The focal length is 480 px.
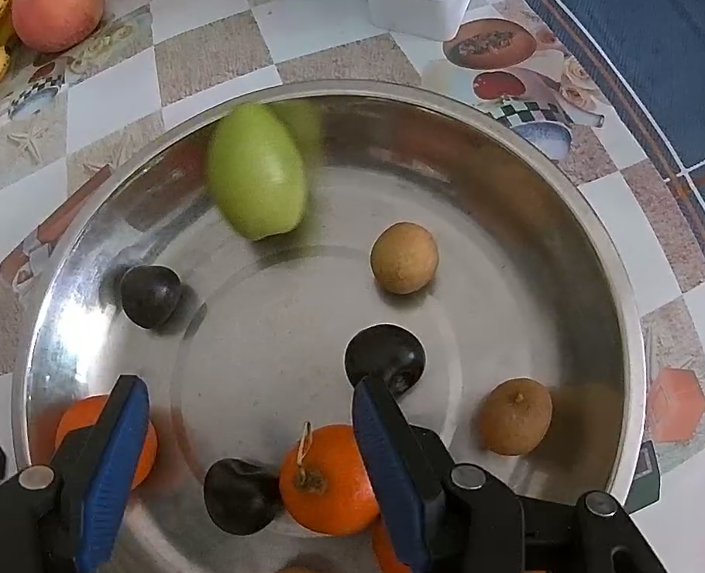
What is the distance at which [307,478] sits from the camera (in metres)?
0.134

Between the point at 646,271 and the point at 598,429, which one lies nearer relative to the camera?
the point at 598,429

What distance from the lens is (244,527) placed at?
0.484 feet

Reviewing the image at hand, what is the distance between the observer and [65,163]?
231 mm

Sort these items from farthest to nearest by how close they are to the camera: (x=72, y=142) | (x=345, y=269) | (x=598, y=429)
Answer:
(x=72, y=142) > (x=345, y=269) > (x=598, y=429)

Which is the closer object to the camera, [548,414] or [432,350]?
[548,414]

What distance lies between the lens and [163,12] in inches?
10.43

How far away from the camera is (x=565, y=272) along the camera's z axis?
6.28 inches

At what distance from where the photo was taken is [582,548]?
6.6 cm

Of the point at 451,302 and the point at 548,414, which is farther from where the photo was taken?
the point at 451,302

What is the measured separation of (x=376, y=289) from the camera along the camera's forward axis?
187mm

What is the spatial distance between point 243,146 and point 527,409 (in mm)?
135

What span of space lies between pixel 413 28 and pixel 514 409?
192 mm

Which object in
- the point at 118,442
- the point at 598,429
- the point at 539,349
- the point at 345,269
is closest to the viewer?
the point at 118,442

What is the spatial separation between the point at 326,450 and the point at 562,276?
0.333 ft

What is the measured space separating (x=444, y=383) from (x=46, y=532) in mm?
140

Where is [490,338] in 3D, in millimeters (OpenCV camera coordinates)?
(53, 19, 173)

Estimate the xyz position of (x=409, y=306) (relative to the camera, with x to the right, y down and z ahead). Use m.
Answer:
(0.022, 0.008, 0.182)

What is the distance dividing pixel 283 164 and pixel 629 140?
0.164 m

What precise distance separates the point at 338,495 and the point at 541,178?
0.124m

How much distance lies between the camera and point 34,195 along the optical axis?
0.227 meters

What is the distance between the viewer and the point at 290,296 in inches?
7.48

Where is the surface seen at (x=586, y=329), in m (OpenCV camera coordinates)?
(0.083, 0.015, 0.153)
